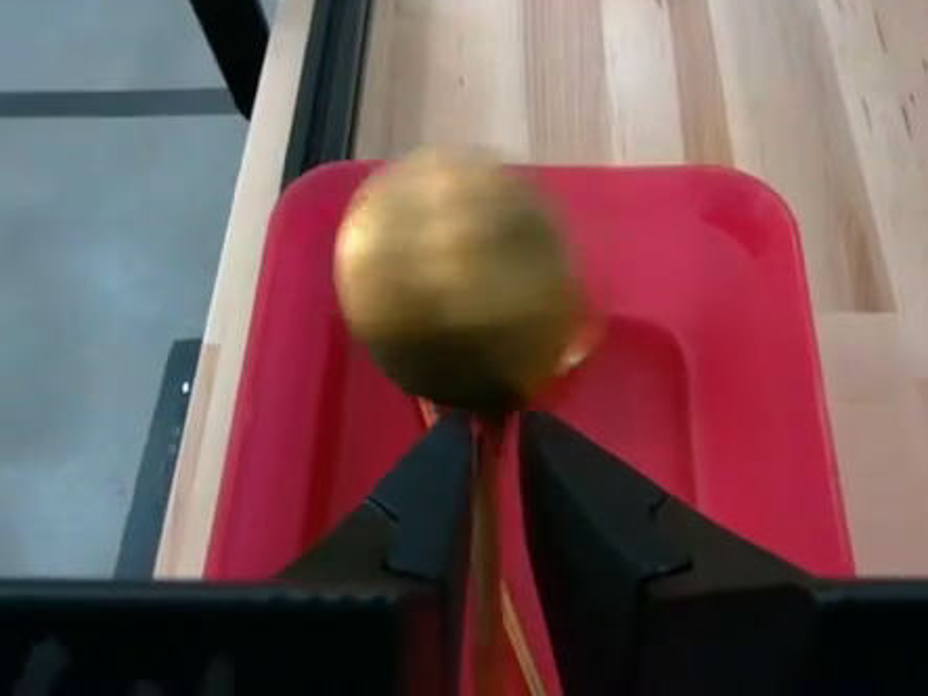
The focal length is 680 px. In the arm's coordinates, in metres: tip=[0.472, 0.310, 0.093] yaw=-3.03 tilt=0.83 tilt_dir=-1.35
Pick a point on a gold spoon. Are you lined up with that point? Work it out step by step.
Gold spoon: pixel (457, 275)
Where the gripper would land if lowered vertically: (502, 443)
Gap right in the image ≈ -0.005 m
Gap up in the image ≈ 0.018 m
Image right, in the arm's axes = (cos(yaw), sin(yaw)) = (cos(-3.03), sin(-3.03)) = (-0.994, -0.111)
Image up, in the arm's axes = (-sin(yaw), cos(yaw)) = (0.111, -0.994)
Move = gap right · image right + gap up · image up = -0.005 · (-0.994, -0.111) + 0.018 · (0.111, -0.994) = (0.007, -0.017) m
Goal = tip + move = (0.472, 0.310) + (0.007, -0.017) = (0.479, 0.293) m
Distance to move = √(0.007² + (-0.017)²) = 0.018 m
Lined up (within 0.02 m)? 0.018 < 0.02, so yes
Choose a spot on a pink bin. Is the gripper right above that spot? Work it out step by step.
Pink bin: pixel (719, 361)
Where the gripper would land if lowered vertically: (502, 443)
Gap right in the image ≈ 0.058 m
Gap up in the image ≈ 0.044 m
Image right, in the arm's axes = (cos(yaw), sin(yaw)) = (cos(-3.03), sin(-3.03)) = (-0.994, -0.111)
Image up, in the arm's axes = (-sin(yaw), cos(yaw)) = (0.111, -0.994)
Move = gap right · image right + gap up · image up = 0.058 · (-0.994, -0.111) + 0.044 · (0.111, -0.994) = (-0.053, -0.050) m
Goal = tip + move = (0.472, 0.310) + (-0.053, -0.050) = (0.419, 0.260) m
Distance to move = √((-0.053)² + (-0.050)²) = 0.073 m
Lined up (within 0.02 m)? 0.073 ≥ 0.02, so no
